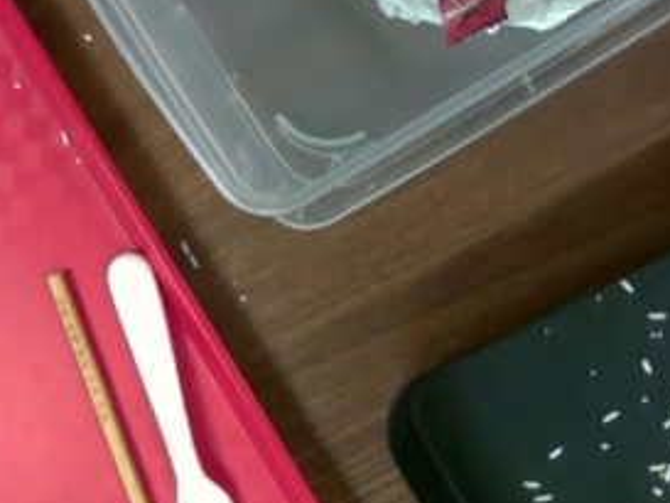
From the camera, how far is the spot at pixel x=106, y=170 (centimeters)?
34.4 centimeters
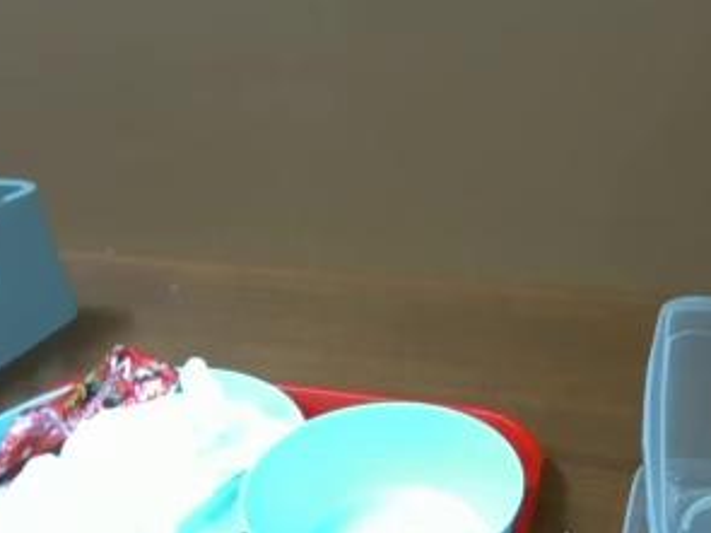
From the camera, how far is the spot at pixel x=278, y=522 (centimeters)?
35.3 centimeters
